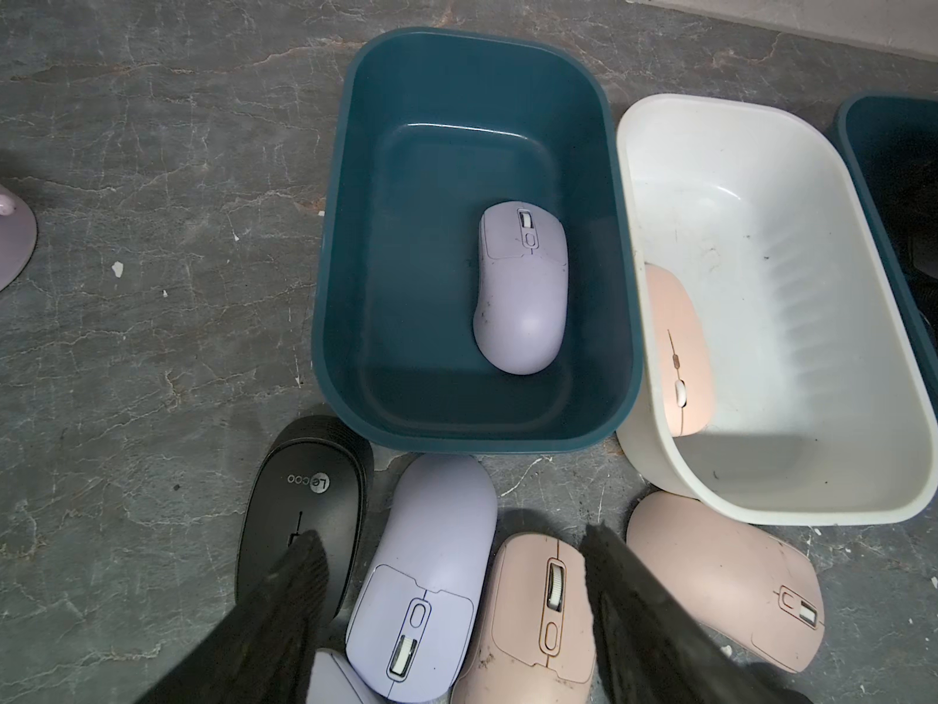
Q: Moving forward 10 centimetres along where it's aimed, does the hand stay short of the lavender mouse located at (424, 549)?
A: no
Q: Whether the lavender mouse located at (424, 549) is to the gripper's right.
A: no
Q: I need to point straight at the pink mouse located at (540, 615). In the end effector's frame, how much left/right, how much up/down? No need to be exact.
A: 4 centimetres to the right, then 11 centimetres down
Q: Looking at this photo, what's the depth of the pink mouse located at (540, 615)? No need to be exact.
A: ~19 centimetres
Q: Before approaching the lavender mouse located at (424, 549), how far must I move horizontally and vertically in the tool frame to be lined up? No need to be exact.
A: 2 centimetres to the left, then 9 centimetres down
